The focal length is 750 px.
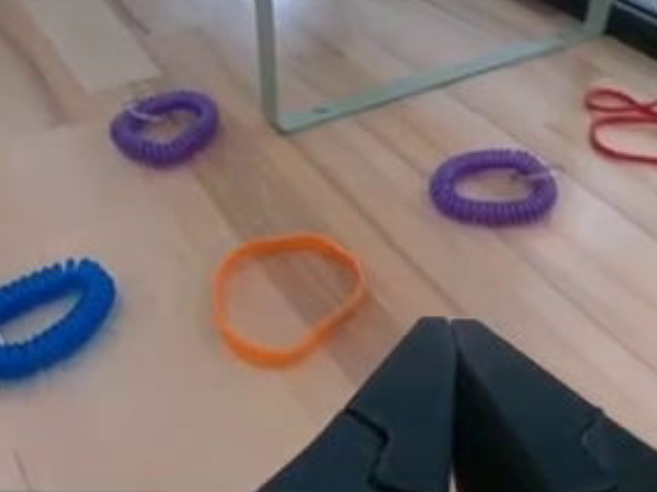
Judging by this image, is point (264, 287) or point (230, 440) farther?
point (264, 287)

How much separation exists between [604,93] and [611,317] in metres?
0.172

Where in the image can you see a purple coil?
[489,183]

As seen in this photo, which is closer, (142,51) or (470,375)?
(470,375)

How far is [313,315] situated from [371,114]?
14.3 cm

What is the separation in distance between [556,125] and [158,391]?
232 millimetres

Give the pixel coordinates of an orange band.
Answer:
(285, 294)

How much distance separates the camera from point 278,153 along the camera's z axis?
1.139 feet

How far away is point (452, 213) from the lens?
1.011 feet

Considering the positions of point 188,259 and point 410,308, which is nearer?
point 410,308

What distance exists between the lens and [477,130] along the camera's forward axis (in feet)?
1.191

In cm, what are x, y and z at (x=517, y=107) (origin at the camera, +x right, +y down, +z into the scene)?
(9.8, -7.2, 37.9)

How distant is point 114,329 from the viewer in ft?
0.869

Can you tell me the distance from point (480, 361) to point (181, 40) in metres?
0.389

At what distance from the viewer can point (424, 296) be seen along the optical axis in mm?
274

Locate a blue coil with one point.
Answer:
(17, 324)

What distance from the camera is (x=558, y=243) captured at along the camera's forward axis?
0.296 m

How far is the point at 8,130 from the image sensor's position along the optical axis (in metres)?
0.364

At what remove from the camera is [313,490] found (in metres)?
0.060

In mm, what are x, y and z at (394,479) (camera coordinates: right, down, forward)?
(6, 19, 62)
